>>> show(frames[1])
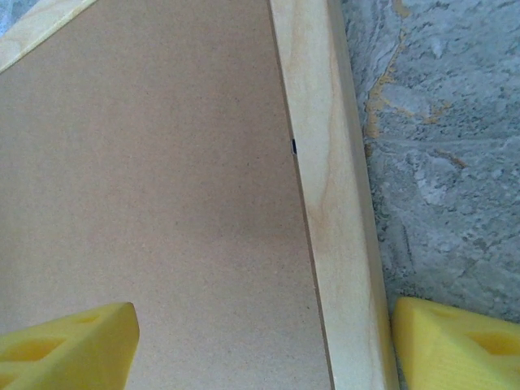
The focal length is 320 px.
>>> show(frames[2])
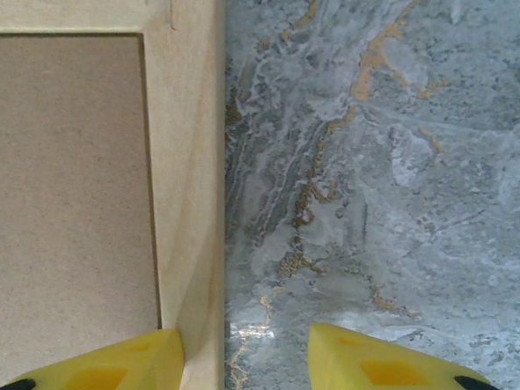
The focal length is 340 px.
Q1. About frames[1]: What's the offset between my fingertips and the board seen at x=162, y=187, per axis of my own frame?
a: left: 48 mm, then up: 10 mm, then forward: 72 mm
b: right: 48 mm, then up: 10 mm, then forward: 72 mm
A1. a

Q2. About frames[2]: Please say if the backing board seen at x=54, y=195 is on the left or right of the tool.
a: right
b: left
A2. b

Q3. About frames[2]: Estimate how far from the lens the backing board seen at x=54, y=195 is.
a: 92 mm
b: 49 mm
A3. a

